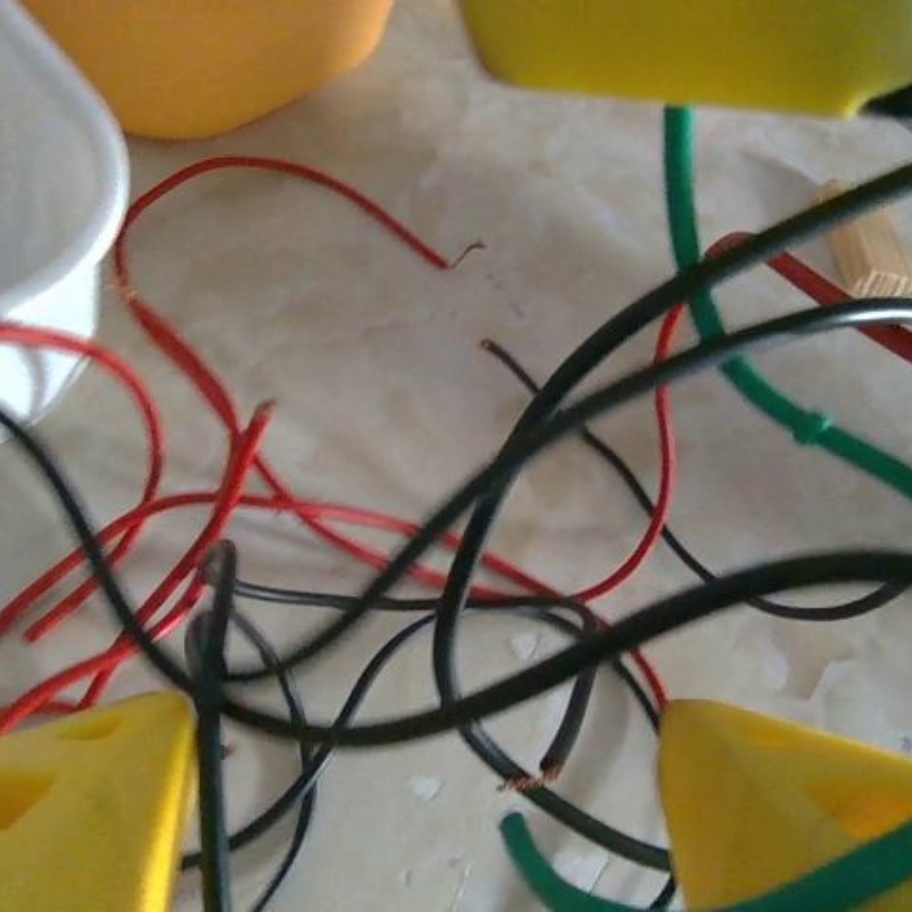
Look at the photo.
Prompt: If this image were spun half a turn, would the gripper appear right of the wooden block near (871, 251)?
Response: Yes

Prompt: Someone says the yellow block near (778, 56) is farther from the camera than the wooden block near (871, 251). Are they right?
Response: No

Prompt: Shifting the gripper to the camera's right: is that moving closer to the wooden block near (871, 251)?
Response: Yes

Prompt: When painting this scene from back to front, would the yellow block near (778, 56) be painted before the wooden block near (871, 251)?
Response: No

Prompt: What sign is the yellow block near (778, 56)'s horizontal offset from centre if rightward counts as positive, positive or negative?
Response: Positive

Prompt: To move the yellow block near (778, 56) to the centre of the picture, should it be slid left or right?
Response: Left

